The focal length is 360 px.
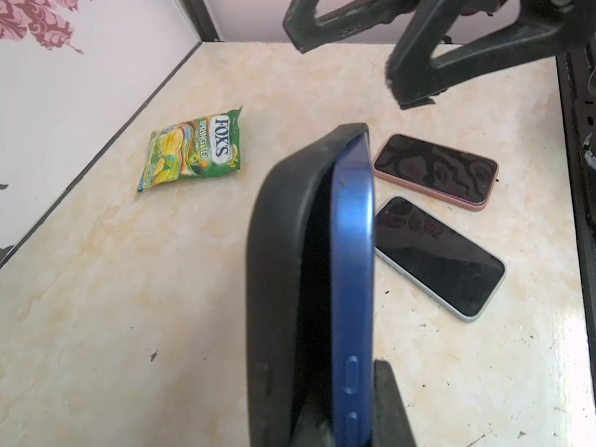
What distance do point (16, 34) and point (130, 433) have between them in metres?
0.543

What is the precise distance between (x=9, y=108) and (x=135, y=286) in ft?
1.100

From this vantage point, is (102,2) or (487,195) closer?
(487,195)

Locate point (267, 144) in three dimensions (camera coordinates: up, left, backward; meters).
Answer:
(0.118, 0.042, -0.551)

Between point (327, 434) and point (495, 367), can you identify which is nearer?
point (327, 434)

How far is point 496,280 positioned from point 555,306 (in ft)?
0.182

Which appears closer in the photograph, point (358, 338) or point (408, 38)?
point (358, 338)

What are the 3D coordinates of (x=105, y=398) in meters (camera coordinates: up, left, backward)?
(-0.159, 0.186, -0.404)

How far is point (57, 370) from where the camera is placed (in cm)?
43.8

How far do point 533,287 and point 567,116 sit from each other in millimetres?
249

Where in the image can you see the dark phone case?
(284, 266)

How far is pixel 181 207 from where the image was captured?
0.525 m

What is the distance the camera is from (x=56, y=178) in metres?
0.636

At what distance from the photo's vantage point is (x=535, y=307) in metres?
0.321

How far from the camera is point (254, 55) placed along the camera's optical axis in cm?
71.3

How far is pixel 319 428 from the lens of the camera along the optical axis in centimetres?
7.4

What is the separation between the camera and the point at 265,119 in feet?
1.924

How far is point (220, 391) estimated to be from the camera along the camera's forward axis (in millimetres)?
372

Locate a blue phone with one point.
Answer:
(353, 293)
